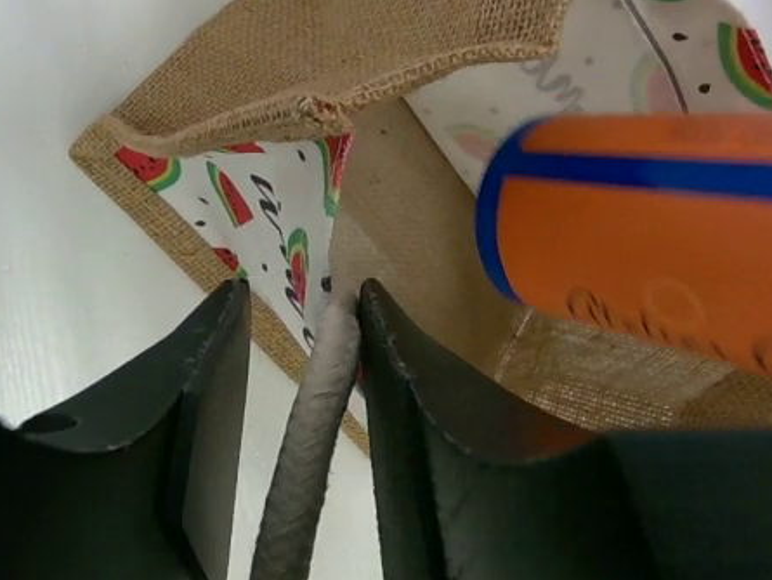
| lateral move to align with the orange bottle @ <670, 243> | 7.7 cm to the right |
